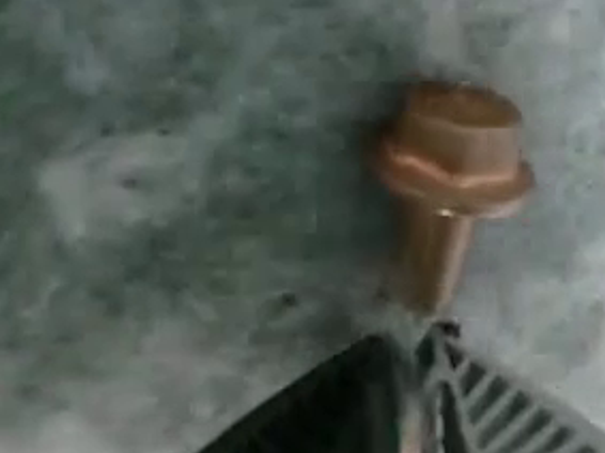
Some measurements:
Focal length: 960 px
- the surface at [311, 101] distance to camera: 12 cm
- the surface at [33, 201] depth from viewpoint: 12 cm
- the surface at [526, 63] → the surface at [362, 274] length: 4 cm
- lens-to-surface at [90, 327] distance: 13 cm
